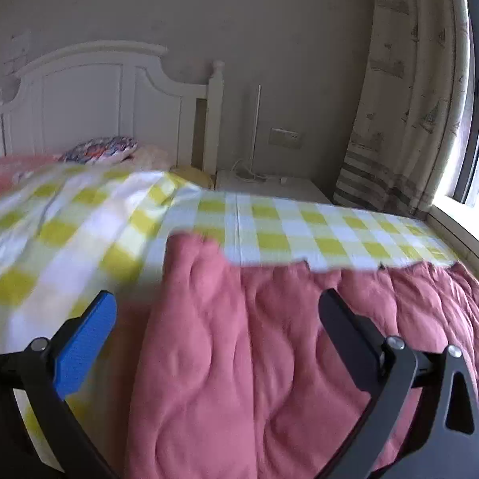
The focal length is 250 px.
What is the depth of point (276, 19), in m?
0.880
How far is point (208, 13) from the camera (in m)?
0.886
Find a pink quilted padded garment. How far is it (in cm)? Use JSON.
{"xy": [243, 386], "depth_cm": 15.9}
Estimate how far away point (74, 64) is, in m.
0.991
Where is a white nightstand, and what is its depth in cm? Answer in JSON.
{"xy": [296, 188], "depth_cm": 114.3}
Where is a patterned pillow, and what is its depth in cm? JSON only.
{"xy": [108, 151], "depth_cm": 97.0}
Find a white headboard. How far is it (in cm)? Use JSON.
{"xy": [84, 91], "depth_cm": 108.6}
